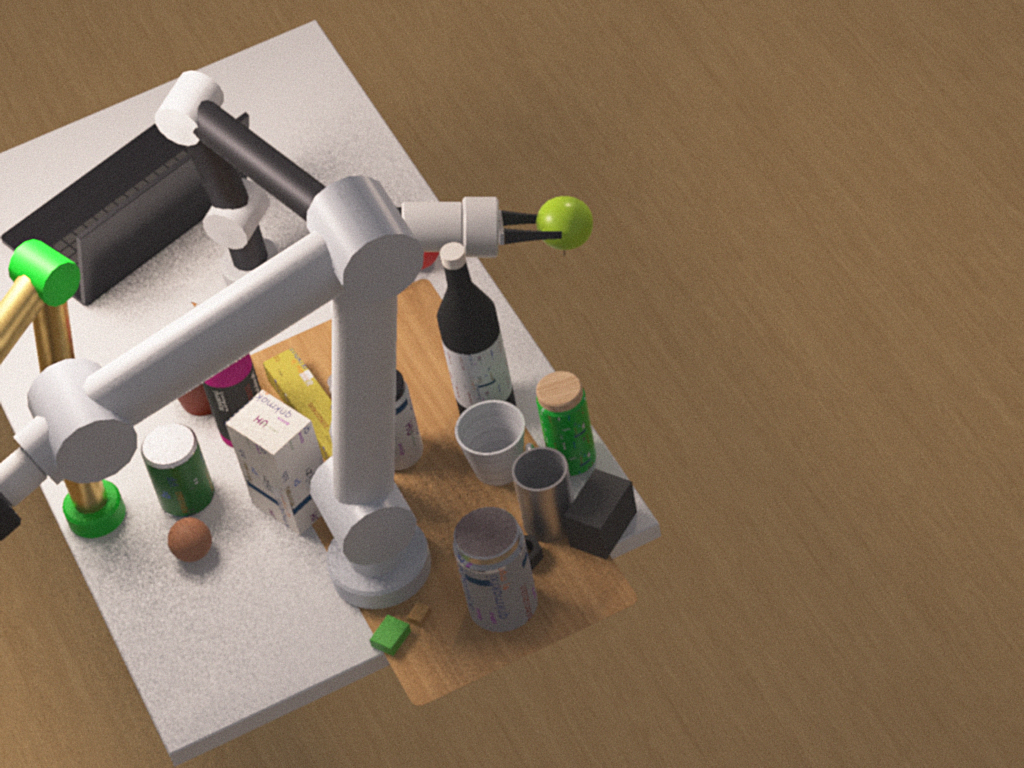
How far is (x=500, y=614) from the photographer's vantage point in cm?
338.1

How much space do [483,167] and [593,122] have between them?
21.9cm

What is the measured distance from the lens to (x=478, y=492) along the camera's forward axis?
11.691 feet

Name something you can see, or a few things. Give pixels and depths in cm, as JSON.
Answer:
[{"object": "box", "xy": [600, 514], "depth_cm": 343.1}, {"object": "block", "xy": [390, 635], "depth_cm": 341.5}]

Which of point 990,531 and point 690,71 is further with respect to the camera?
point 690,71

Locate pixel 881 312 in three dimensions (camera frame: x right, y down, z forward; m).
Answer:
(0.617, -0.119, 4.653)

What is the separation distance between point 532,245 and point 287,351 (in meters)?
1.213

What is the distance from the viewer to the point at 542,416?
348.1cm

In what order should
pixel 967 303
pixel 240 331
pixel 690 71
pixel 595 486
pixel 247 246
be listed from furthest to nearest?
pixel 690 71, pixel 967 303, pixel 247 246, pixel 595 486, pixel 240 331

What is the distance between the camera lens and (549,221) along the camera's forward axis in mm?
3501

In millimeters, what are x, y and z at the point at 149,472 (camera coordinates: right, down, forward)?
(-462, 113, 3550)

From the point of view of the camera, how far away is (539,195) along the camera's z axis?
4.944 metres

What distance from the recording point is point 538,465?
348.2 cm

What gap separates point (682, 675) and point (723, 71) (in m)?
1.329

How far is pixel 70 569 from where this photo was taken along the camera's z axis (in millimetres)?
4537

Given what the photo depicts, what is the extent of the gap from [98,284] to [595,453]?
77.2 cm

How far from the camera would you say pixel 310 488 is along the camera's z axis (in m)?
3.426

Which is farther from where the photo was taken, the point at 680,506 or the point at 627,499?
the point at 680,506
